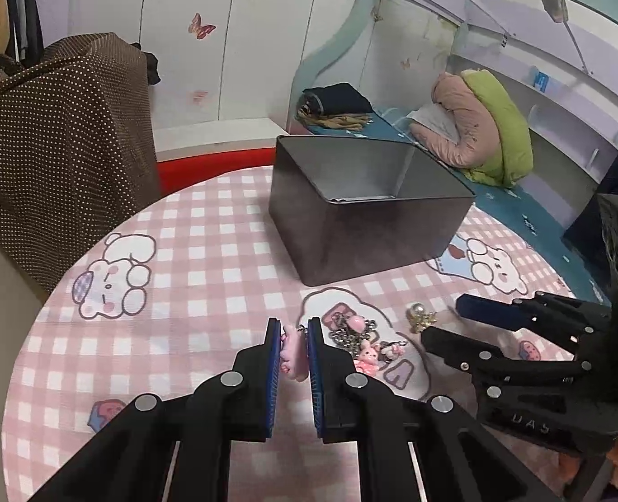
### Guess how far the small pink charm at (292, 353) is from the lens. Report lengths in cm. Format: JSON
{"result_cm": 12.0}

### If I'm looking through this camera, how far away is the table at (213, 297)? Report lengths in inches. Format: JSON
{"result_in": 6.7}

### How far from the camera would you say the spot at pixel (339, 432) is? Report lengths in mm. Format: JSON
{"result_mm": 64}

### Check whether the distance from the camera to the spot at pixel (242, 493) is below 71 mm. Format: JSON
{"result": false}

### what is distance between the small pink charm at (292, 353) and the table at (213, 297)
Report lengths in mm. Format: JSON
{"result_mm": 76}

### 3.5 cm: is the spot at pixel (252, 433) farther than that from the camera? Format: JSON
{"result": true}

